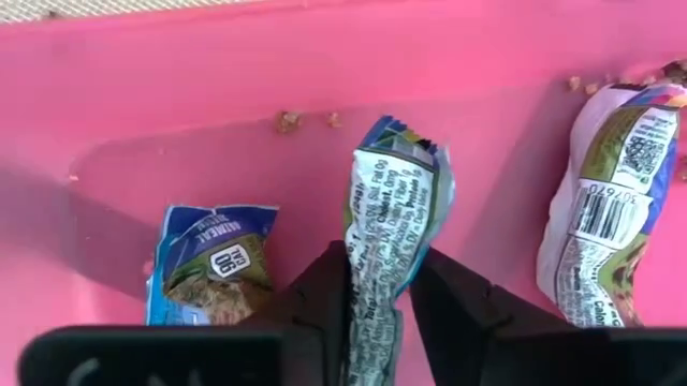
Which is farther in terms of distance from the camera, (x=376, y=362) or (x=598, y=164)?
(x=598, y=164)

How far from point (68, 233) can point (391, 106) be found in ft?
0.37

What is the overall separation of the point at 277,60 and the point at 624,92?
0.12 metres

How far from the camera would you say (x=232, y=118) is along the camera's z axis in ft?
0.37

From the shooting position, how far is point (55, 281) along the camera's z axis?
11.0 cm

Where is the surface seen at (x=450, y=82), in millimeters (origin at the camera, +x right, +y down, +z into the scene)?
(38, -41, 124)

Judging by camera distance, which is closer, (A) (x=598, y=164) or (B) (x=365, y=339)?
(B) (x=365, y=339)

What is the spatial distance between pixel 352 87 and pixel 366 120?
0.040 feet

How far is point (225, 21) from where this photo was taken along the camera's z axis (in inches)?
4.34

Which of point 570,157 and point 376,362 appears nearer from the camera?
point 376,362

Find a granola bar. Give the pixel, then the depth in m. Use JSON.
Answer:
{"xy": [389, 236], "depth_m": 0.080}

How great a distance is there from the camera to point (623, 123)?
4.34 inches

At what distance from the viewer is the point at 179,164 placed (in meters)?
0.11

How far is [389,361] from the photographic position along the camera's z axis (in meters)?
0.09

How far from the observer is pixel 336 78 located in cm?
11.8

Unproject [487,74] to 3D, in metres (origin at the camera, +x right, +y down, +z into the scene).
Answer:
(0.052, -0.044, 0.126)

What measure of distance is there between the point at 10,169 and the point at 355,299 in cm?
11.2

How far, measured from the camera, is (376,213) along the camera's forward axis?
3.13 inches
